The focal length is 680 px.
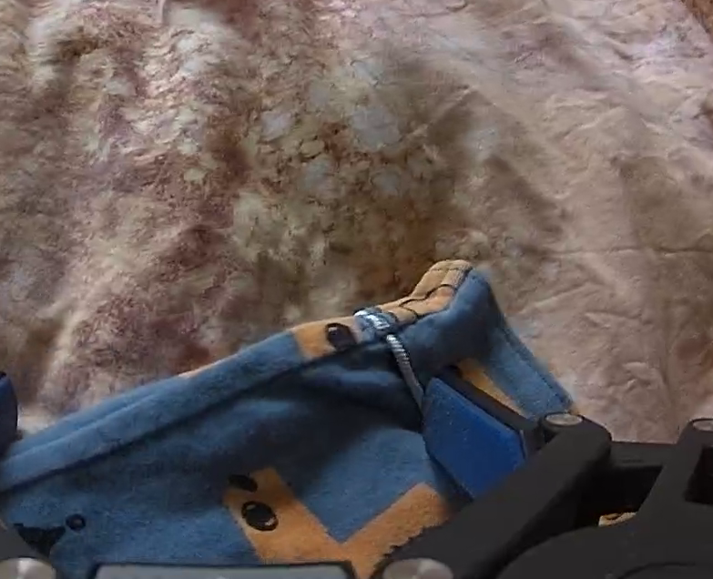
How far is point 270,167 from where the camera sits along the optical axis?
0.583ft

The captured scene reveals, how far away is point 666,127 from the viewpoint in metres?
0.23

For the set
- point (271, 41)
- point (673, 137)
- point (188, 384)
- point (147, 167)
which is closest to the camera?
point (188, 384)

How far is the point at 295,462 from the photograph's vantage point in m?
0.15

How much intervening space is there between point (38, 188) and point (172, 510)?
8.9 centimetres

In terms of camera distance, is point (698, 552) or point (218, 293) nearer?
point (698, 552)

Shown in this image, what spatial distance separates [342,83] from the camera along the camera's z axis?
0.622ft

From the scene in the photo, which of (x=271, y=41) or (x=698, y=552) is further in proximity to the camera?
(x=271, y=41)

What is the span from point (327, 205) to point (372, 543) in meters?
0.09

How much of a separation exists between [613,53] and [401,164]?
12.5 centimetres

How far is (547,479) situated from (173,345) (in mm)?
100

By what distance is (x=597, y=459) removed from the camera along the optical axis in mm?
88

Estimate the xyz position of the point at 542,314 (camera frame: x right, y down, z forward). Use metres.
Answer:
(0.055, 0.008, 0.195)

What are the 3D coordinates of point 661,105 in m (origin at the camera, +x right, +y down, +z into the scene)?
(0.124, -0.068, 0.245)

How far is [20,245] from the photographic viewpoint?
6.08 inches

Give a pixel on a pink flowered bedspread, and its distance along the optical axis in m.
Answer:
(176, 59), 0.184 m

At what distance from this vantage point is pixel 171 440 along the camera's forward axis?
14.0cm

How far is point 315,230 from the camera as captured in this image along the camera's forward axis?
178 millimetres
